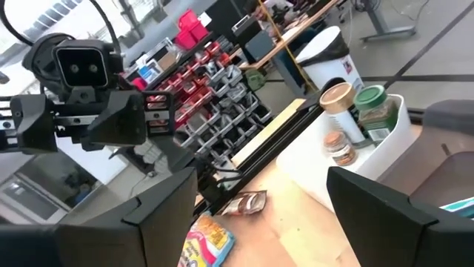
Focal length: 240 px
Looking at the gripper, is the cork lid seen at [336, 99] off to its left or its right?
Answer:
Right
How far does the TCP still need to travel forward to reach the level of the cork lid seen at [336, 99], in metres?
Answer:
~0.297 metres
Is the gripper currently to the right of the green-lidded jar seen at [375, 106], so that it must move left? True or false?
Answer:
False
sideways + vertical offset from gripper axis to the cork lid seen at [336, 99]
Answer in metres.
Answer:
Right by 0.152 metres, down by 0.029 metres
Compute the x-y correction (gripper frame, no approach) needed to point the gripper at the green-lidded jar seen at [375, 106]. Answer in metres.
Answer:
Right by 0.188 metres, down by 0.026 metres
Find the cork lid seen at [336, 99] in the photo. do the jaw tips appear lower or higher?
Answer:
Lower
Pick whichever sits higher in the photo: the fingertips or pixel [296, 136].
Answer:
Pixel [296, 136]
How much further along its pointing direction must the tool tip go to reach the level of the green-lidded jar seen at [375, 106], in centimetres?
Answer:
~24.1 centimetres
